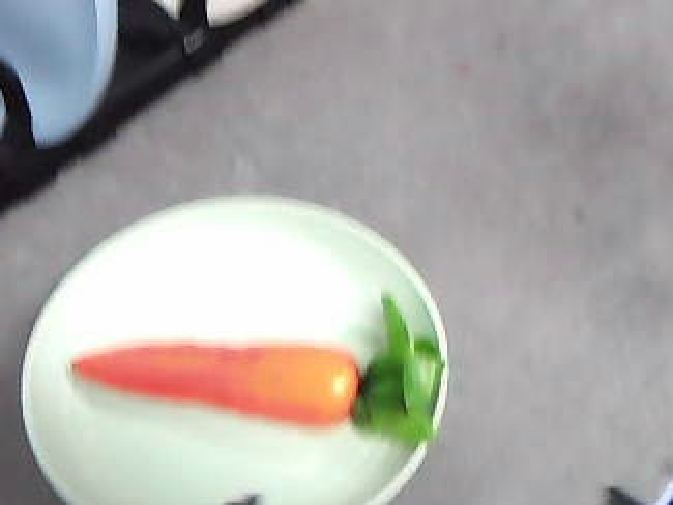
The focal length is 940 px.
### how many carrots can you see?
just one

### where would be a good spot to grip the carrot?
around the middle of its body

### What's the range from the camera to the carrot at (218,377)? Reply in plain English.
I'd say 46.0 centimeters.

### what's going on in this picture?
a toy-looking orange carrot with a green top lies on a pale plate on a grey surface, with part of a black rack holding something light blue in the corner.

